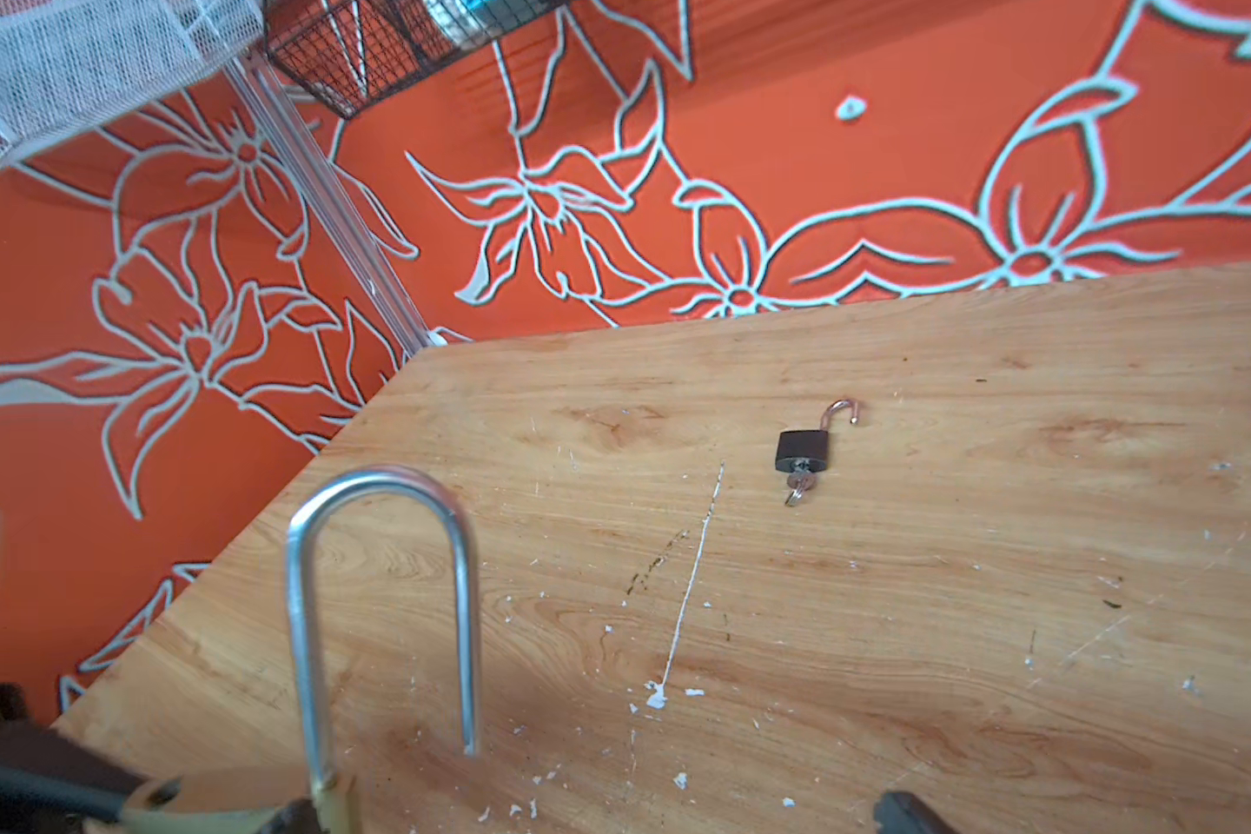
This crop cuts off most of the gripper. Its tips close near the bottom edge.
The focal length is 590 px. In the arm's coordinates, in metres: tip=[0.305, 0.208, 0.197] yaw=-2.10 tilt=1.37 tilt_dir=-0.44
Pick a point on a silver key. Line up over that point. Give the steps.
Silver key: pixel (797, 487)
Going straight down, the gripper lands: below the picture
Gap right in the picture: about 0.065 m
Gap up in the picture: about 0.250 m
Picture right, in the arm's axes = (cos(yaw), sin(yaw)) = (cos(-2.10), sin(-2.10)) = (-0.505, -0.863)
Picture up, in the arm's axes = (-sin(yaw), cos(yaw)) = (0.863, -0.505)
Move = gap right * picture right + gap up * picture up = 0.065 * (-0.505, -0.863) + 0.250 * (0.863, -0.505) = (0.183, -0.182) m
New position = tip + move = (0.305, 0.208) + (0.183, -0.182) = (0.488, 0.026) m
Length of the move = sqrt(0.183^2 + (-0.182)^2) = 0.258 m
Lined up already (within 0.02 m)? 0.258 >= 0.02, so no
